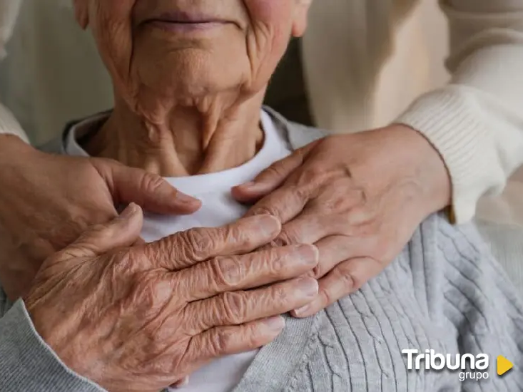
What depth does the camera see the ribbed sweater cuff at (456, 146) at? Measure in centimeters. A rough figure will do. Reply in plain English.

About 62 centimetres from the camera.

